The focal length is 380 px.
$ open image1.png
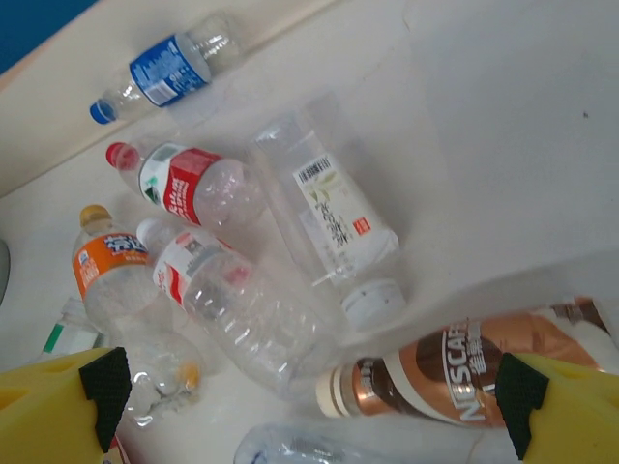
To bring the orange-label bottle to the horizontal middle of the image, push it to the right.
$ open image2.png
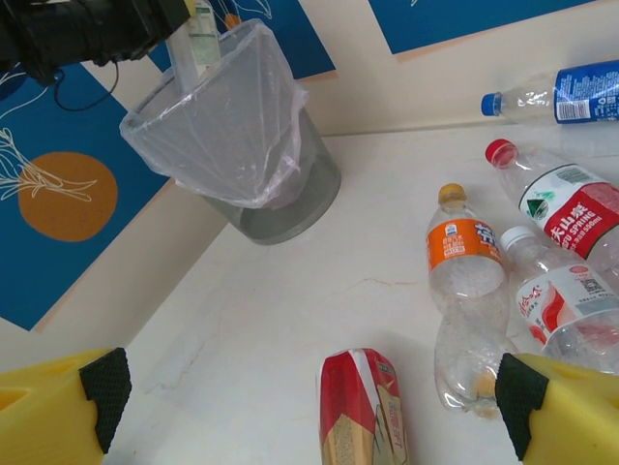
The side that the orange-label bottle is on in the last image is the right.
